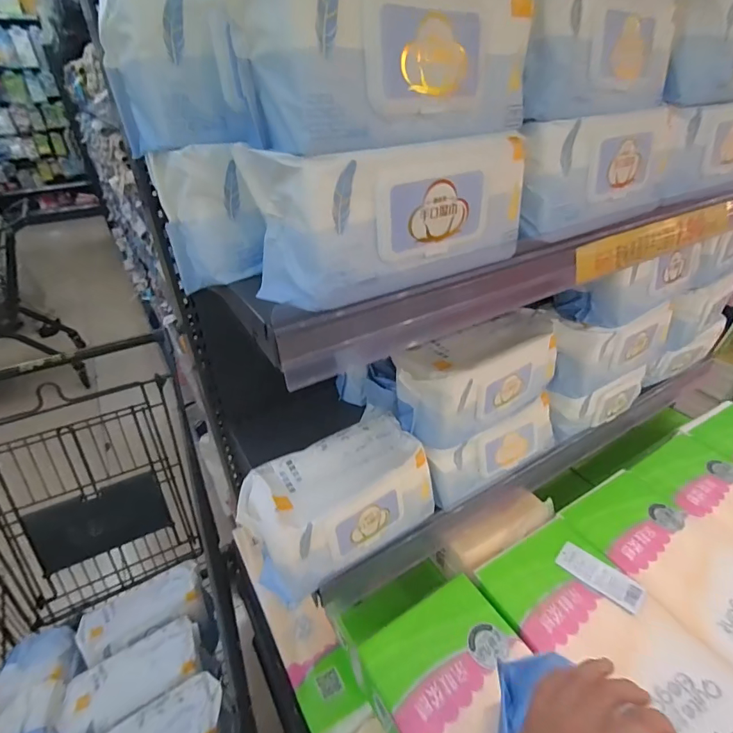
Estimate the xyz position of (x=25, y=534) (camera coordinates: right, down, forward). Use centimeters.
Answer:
(-72.6, 35.7, 91.0)

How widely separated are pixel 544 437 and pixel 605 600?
0.654 feet

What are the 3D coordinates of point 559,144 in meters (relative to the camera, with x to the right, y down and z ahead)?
(0.162, -0.186, 0.358)

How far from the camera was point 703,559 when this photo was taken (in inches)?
21.03

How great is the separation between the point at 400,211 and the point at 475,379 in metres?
0.240

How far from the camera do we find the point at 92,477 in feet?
3.177

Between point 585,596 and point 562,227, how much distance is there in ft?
1.373

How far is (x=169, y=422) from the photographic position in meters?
1.033

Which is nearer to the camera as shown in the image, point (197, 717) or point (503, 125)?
point (503, 125)

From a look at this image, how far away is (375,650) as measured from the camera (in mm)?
459

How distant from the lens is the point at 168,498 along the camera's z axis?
105.2 centimetres

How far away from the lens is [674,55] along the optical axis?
16.48 inches

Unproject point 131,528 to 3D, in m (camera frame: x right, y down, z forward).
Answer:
(-0.567, 0.391, 1.027)

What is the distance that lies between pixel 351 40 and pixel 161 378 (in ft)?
3.051

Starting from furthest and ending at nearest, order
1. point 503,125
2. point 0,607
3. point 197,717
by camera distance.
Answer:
point 0,607 → point 197,717 → point 503,125

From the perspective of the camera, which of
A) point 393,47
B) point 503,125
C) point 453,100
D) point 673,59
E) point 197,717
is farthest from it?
point 197,717

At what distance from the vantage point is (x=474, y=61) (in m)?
0.285

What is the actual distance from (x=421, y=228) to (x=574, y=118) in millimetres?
177

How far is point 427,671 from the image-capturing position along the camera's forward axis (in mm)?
443

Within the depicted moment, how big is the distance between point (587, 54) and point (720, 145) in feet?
0.813

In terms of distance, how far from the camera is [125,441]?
3.233ft

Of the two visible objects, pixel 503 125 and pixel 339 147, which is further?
pixel 503 125

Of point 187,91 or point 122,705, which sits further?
point 122,705
